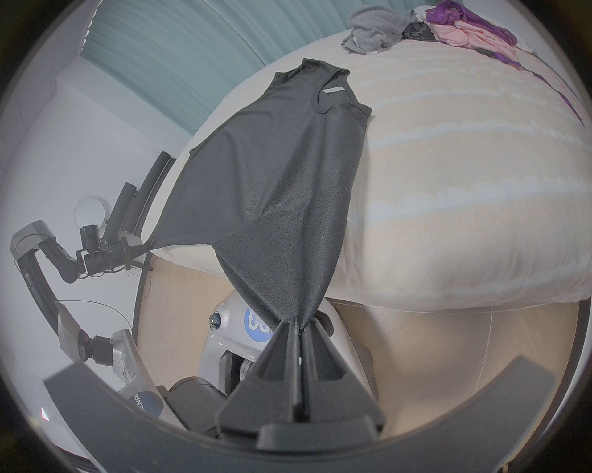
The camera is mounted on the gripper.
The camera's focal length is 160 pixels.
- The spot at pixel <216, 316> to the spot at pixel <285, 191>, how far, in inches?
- 15.5 in
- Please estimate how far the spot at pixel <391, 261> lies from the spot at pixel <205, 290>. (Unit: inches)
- 40.9 in
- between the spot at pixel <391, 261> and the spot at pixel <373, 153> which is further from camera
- the spot at pixel <373, 153>
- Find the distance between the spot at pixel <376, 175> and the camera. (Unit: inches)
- 4.9 in
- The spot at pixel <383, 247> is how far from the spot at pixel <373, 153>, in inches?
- 3.6 in
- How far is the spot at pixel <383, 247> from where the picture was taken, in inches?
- 4.3 in
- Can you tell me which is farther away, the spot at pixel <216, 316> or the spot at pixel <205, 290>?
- the spot at pixel <205, 290>
